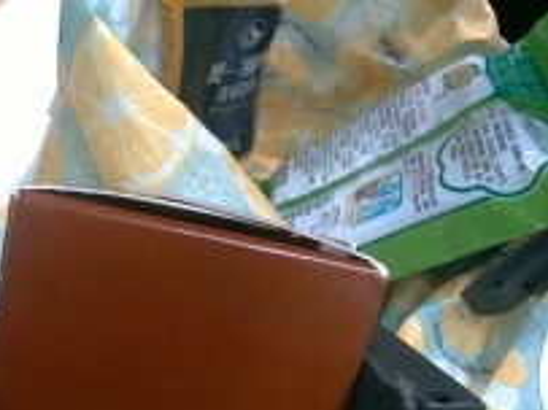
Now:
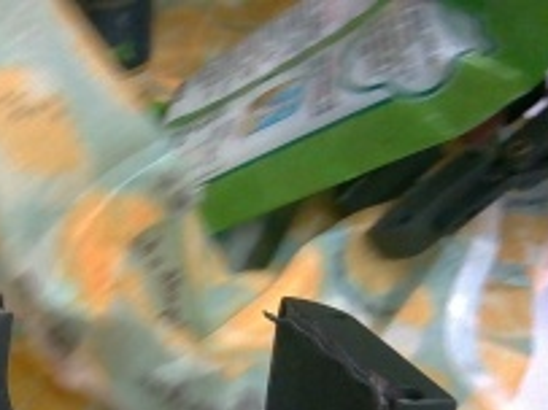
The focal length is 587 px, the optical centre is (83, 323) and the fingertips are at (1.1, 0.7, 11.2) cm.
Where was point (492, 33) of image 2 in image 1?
out of view
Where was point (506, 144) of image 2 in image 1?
out of view
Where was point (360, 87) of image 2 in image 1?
[458, 187]
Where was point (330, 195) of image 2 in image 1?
[430, 270]
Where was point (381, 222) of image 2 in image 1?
[475, 290]
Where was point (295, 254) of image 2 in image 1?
[400, 327]
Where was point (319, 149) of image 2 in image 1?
[422, 237]
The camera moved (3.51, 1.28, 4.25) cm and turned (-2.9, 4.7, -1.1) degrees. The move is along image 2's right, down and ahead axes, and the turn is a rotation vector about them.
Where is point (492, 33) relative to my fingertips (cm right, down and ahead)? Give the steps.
In image 1: out of view, so can't triangulate
Estimated depth ≈ 15.8 cm
Right of the camera ≈ 11.2 cm
Down from the camera ≈ -7.9 cm
Offset = (right, down, depth) - fingertips = (11.2, -7.9, 15.8) - (1.1, 0.7, 11.2) = (10.1, -8.6, 4.6) cm
Between the fingers? no
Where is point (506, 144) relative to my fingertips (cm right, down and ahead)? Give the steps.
In image 1: out of view, so can't triangulate
Estimated depth ≈ 17.7 cm
Right of the camera ≈ 12.9 cm
Down from the camera ≈ -5.5 cm
Offset = (right, down, depth) - fingertips = (12.9, -5.5, 17.7) - (1.1, 0.7, 11.2) = (11.8, -6.2, 6.5) cm
Between the fingers? no
